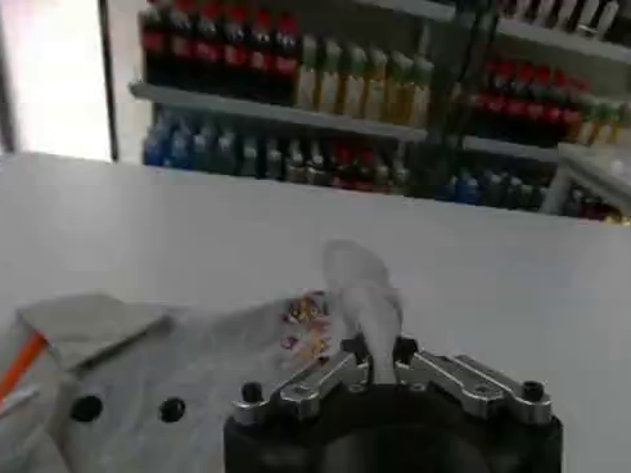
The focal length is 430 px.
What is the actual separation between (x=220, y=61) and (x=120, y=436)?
115.7 cm

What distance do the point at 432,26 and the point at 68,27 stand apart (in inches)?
54.27

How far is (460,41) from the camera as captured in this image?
46.70 inches

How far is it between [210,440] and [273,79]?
116.6 centimetres

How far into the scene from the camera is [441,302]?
1.347 feet

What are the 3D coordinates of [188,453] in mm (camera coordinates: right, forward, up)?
(-72, 247, -124)

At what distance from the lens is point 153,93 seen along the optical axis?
1232 mm

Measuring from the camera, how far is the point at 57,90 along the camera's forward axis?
5.939 feet

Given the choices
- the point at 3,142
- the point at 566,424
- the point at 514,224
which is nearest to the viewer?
the point at 566,424

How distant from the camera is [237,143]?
1385mm

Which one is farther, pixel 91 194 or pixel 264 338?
pixel 91 194

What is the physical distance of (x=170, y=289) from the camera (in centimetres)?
37.4

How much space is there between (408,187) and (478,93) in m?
0.374

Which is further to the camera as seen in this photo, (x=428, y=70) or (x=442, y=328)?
(x=428, y=70)

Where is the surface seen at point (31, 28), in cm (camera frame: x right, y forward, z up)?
(-106.6, 170.6, 78.4)

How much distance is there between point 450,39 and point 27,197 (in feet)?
3.885

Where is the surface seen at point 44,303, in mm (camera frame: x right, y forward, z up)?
(-205, 339, -51)

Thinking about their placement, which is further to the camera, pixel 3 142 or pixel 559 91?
pixel 3 142

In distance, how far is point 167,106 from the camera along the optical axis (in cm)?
150.8

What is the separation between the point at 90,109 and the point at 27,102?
0.765 feet

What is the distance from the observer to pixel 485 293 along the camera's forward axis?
43.6 cm

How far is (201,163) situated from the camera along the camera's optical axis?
1.341m

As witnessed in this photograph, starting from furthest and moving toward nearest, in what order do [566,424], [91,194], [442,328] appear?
[91,194] → [442,328] → [566,424]
